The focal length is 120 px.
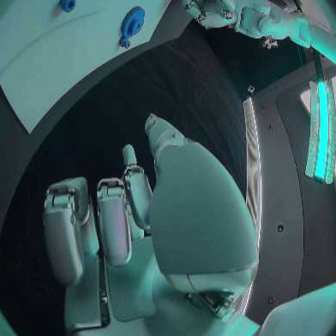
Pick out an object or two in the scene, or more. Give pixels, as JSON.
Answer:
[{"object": "gear", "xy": [131, 24]}]

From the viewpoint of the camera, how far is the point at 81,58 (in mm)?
122

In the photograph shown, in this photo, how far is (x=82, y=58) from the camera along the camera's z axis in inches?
4.93

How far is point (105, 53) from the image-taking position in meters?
0.170

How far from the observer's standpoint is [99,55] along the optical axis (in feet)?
0.513

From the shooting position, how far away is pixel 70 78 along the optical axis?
0.128 metres
